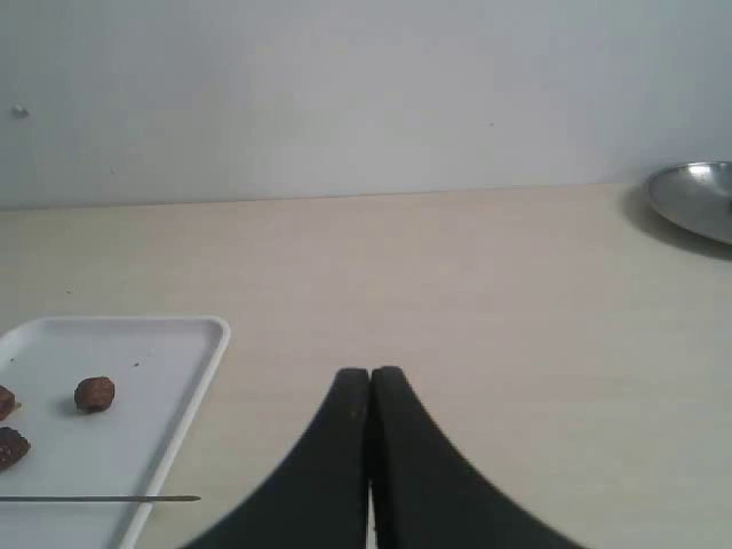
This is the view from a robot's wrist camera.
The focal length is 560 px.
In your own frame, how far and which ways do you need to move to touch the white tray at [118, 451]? Left: 6.2 inches / down: 6.9 inches / forward: 7.8 inches.
